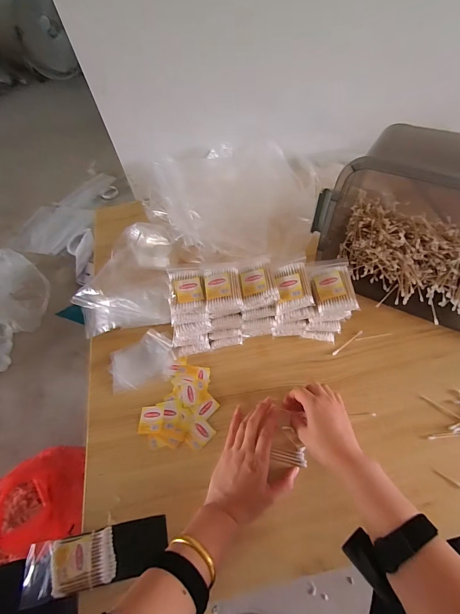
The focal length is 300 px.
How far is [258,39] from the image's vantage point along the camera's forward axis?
27.00 inches

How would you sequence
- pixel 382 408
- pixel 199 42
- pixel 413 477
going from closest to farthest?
pixel 413 477 < pixel 382 408 < pixel 199 42

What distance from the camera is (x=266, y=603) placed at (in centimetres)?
77.0

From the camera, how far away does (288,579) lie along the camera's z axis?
38.3 cm

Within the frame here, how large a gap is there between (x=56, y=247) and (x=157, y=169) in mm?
1046

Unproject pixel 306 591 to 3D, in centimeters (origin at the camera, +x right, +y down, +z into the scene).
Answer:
(19.9, 73.9, 77.7)

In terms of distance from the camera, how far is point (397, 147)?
18.97 inches

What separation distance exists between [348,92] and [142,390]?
0.806m

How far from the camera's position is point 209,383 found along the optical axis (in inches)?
20.63

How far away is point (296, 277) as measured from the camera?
466mm

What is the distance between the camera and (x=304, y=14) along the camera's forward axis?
26.07 inches

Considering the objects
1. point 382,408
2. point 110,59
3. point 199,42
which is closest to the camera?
point 382,408

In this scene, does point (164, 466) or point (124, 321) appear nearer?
point (164, 466)

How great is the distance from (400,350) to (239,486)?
0.354 metres

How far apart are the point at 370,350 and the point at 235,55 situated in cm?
71.9

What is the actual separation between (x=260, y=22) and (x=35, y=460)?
3.864 ft

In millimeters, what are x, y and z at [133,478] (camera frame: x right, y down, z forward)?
(-146, 260, 464)

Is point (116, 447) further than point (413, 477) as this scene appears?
Yes

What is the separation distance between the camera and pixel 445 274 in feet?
1.831

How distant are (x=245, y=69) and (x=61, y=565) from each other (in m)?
0.984

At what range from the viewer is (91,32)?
0.531 m

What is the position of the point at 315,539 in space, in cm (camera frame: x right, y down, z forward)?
(11.6, 31.4, 40.3)

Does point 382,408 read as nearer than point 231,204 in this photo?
Yes
